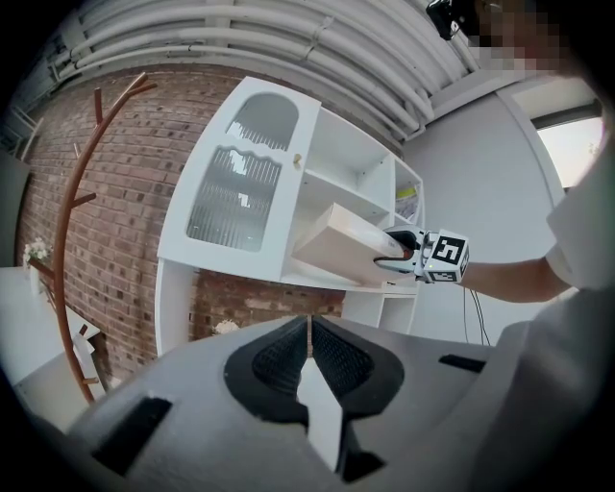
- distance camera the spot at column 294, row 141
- About 36.5 centimetres
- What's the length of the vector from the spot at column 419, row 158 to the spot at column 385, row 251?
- About 133.9 centimetres
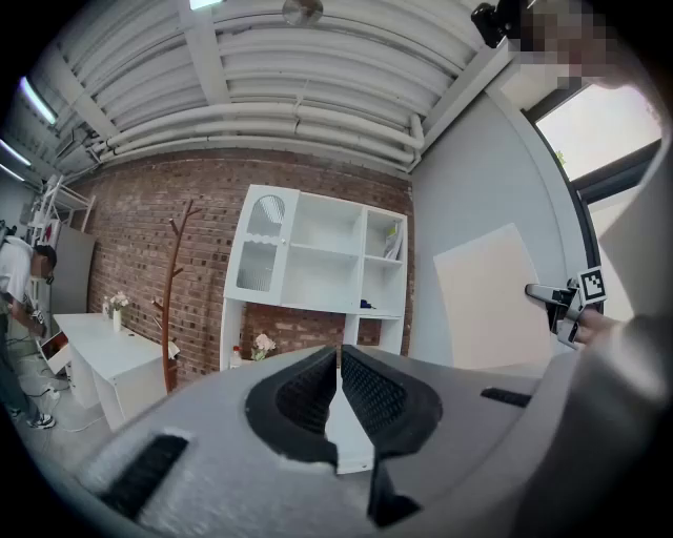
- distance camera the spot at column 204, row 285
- About 95.4 centimetres
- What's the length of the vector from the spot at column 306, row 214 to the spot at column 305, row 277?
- About 44.8 centimetres
